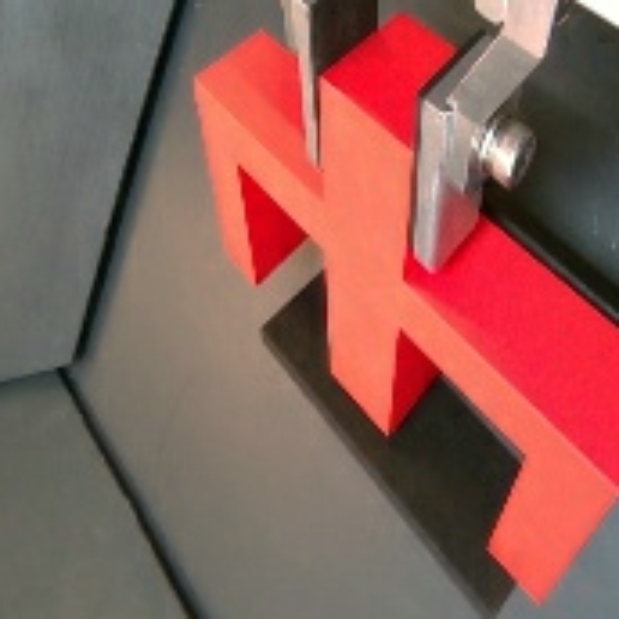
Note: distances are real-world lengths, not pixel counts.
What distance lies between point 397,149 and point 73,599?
11.52 inches

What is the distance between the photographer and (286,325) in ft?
0.760

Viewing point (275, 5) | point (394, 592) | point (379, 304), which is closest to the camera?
point (379, 304)

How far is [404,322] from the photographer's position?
151 mm

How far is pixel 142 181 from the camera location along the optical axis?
34.0cm

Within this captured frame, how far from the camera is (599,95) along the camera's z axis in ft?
0.604

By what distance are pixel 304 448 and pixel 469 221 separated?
0.156 meters

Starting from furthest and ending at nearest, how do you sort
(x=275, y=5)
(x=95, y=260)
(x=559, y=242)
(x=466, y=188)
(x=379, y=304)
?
(x=95, y=260) > (x=275, y=5) > (x=559, y=242) > (x=379, y=304) > (x=466, y=188)

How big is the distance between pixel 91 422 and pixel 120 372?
42 millimetres

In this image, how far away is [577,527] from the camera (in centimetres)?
12.8

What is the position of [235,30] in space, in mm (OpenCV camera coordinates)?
(-37, -107, 289)

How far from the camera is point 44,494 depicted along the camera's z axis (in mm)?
355

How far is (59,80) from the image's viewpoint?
31.9 centimetres

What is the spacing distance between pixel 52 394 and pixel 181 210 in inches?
5.76

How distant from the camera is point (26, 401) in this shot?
0.386 m

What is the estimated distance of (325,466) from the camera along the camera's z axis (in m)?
0.262

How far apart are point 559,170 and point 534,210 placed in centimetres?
1.4

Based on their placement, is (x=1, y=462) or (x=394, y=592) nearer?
(x=394, y=592)

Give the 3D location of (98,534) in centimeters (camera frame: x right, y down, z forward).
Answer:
(-12.3, 9.9, 34.1)

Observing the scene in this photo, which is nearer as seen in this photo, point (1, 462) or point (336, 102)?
point (336, 102)

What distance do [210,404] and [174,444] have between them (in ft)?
0.118

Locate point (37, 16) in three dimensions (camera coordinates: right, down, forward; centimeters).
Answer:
(-14.4, -11.7, 30.9)

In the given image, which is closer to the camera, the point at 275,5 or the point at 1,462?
the point at 275,5
